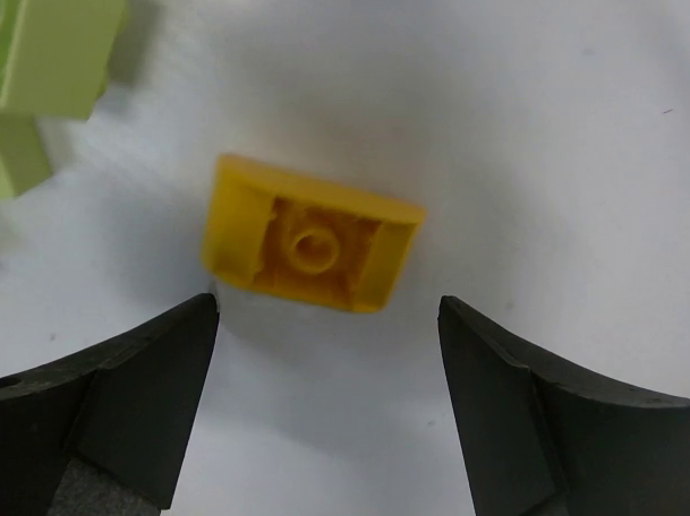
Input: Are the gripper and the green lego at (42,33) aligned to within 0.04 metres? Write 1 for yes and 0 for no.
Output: 0
